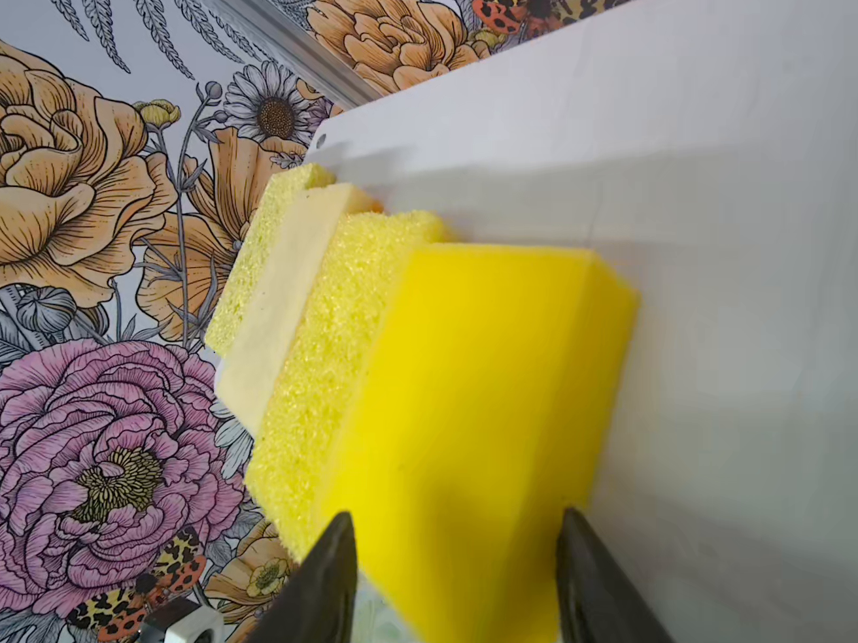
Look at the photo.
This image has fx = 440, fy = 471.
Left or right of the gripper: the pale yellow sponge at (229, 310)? left
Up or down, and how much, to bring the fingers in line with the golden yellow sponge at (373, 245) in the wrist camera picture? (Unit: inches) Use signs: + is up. +0.8
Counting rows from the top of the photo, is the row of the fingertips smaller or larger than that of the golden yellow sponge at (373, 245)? larger
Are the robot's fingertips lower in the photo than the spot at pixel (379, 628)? no
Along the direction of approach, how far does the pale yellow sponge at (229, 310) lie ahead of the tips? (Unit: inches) 7.4
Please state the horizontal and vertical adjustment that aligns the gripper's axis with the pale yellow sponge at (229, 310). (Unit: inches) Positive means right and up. -5.7, -2.2
